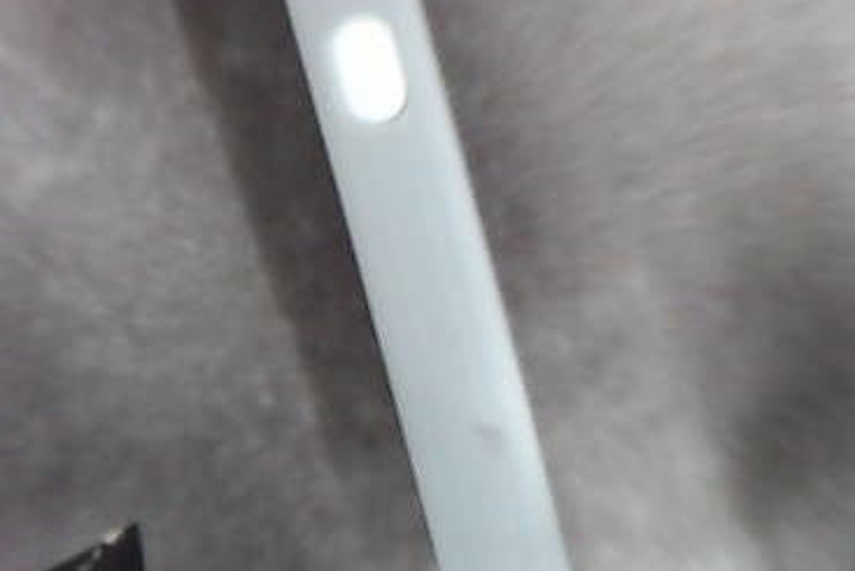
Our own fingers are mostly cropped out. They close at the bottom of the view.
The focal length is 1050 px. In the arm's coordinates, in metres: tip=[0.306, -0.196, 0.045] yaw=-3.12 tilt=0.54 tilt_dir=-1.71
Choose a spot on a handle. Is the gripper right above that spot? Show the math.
Handle: pixel (439, 350)
Where the gripper would land: (484, 558)
Error right in the picture ≈ -0.007 m
Error up in the picture ≈ 0.031 m
Picture right, in the arm's axes = (cos(yaw), sin(yaw)) = (cos(-3.12), sin(-3.12)) = (-1.000, -0.022)
Picture up, in the arm's axes = (-sin(yaw), cos(yaw)) = (0.022, -1.000)
Move = error right × picture right + error up × picture up = -0.007 × (-1.000, -0.022) + 0.031 × (0.022, -1.000) = (0.008, -0.031) m
Goal = tip + move = (0.306, -0.196) + (0.008, -0.031) = (0.314, -0.227) m
Distance to move = √(0.008² + (-0.031)²) = 0.032 m
Lined up (within 0.02 m)? 0.032 ≥ 0.02, so no
